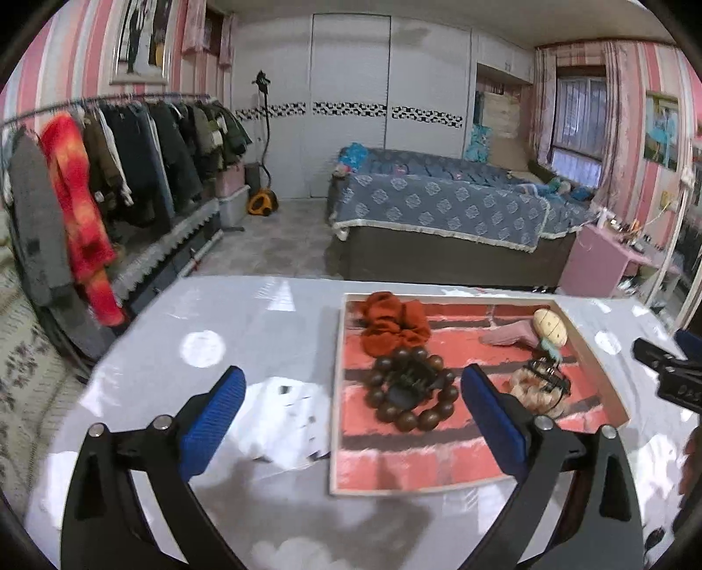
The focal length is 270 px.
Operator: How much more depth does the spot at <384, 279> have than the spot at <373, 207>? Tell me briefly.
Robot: About 0.28 metres.
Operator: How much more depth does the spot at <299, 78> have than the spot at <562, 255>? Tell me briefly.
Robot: About 0.96 metres.
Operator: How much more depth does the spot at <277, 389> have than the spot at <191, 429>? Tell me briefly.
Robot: About 0.19 metres.
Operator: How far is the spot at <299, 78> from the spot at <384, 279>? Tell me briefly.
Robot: That's roughly 2.74 metres.
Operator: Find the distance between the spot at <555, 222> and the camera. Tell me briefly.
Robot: Looks like 1.41 metres.
